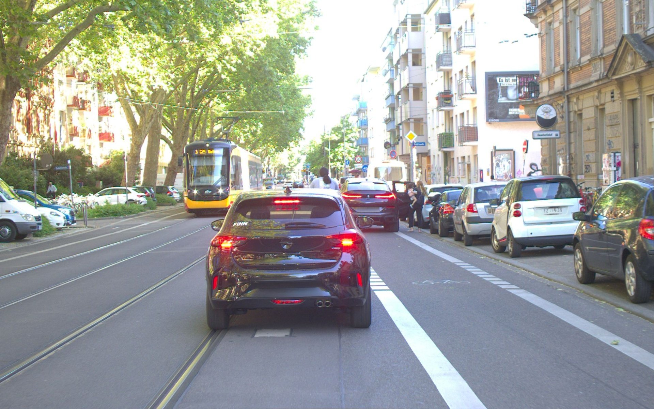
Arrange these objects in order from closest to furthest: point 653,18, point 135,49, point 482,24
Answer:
point 653,18 < point 135,49 < point 482,24

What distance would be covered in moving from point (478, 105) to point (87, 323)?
59.5 metres

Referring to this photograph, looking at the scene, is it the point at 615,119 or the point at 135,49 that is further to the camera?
the point at 135,49

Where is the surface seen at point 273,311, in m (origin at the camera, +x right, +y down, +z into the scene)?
(-0.53, 1.12, 11.81)

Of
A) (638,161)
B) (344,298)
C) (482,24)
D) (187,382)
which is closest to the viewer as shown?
(187,382)

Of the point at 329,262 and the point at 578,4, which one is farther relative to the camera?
the point at 578,4

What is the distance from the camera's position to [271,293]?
11246 mm

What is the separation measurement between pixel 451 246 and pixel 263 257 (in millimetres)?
16962

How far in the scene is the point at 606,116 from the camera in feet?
132

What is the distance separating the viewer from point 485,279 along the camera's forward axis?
59.9 feet

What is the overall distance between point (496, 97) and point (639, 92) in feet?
94.2

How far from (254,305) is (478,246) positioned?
16.7 meters

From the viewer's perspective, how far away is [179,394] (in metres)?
8.55

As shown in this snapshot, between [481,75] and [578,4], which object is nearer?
[578,4]

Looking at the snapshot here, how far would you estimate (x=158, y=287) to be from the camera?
57.1ft

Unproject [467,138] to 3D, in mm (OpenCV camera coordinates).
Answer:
(9298, -3995, 76256)

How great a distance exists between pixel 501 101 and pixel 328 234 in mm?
54699

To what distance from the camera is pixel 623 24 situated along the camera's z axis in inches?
1488

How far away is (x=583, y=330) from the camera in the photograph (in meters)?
12.1

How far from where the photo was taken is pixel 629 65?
36.1m

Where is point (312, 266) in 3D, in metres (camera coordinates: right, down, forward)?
(-0.12, 0.63, 11.36)

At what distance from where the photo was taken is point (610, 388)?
8767 mm

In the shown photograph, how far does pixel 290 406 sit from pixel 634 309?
7.12 m
